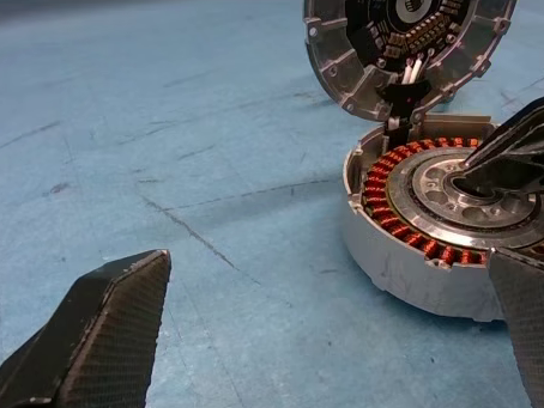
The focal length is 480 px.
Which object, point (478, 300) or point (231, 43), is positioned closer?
point (478, 300)

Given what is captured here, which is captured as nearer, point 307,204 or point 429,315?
point 429,315

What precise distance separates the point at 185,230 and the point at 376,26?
0.110 meters

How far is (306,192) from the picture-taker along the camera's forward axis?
8.50 inches

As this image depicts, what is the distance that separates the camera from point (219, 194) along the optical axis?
218 millimetres

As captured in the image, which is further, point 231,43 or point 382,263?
point 231,43

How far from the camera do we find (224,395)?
139 mm

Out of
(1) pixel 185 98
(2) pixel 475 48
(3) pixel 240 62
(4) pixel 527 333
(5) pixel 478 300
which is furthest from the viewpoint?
(3) pixel 240 62

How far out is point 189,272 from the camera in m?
0.180

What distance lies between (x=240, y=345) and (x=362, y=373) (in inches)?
1.58

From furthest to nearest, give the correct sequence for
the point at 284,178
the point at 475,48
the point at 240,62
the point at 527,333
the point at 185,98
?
the point at 240,62
the point at 185,98
the point at 284,178
the point at 475,48
the point at 527,333

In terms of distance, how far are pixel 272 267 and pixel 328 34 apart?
3.43 inches

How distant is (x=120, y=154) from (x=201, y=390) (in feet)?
0.482

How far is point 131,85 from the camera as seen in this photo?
1.028ft

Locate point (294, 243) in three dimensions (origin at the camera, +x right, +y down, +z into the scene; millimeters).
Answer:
(9, 16, 189)

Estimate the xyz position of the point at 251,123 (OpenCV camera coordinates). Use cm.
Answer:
(-1.2, -4.5, 26.7)

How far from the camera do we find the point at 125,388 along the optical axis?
0.079 metres

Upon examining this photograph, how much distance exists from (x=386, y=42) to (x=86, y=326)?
152mm

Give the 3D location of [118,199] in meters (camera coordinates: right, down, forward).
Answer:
(-0.070, -0.002, 0.218)

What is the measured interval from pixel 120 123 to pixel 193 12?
196 mm

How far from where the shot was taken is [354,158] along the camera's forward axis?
0.592ft

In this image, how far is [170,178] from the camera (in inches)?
9.01

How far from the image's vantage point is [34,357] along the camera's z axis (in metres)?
0.066
